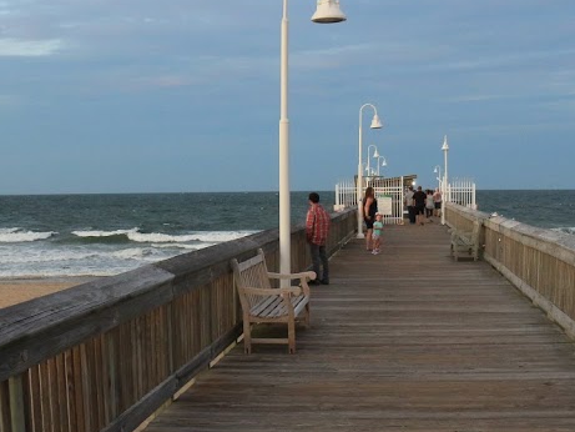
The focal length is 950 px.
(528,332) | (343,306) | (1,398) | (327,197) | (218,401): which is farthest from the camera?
(327,197)

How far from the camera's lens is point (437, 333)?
923cm

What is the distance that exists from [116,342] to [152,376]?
74 centimetres

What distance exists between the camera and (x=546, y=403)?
20.1 ft

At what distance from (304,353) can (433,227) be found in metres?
23.9

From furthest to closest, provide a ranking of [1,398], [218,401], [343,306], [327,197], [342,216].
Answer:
[327,197] > [342,216] > [343,306] > [218,401] > [1,398]

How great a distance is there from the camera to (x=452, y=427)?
18.4ft

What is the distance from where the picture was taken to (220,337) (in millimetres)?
8001

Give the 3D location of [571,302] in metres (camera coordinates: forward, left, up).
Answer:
(8.82, -2.72, -0.83)

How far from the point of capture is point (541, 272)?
1089 cm

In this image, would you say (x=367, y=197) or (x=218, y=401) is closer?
(x=218, y=401)

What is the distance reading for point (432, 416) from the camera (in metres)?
5.89

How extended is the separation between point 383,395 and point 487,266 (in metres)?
11.0

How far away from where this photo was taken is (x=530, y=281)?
1188 centimetres

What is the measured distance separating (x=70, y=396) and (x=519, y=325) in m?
6.15

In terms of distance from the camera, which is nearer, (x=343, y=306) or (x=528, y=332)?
(x=528, y=332)

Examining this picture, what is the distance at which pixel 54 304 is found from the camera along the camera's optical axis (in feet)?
14.4

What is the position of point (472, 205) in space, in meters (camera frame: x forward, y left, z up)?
(38.07, -7.50, 0.44)

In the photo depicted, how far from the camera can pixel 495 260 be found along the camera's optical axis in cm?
1629

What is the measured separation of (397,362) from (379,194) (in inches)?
1172

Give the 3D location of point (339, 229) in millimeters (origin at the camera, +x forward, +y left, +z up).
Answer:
(21778, -1213, -305)

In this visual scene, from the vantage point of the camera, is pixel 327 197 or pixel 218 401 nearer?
pixel 218 401

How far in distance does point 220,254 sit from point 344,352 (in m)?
1.40
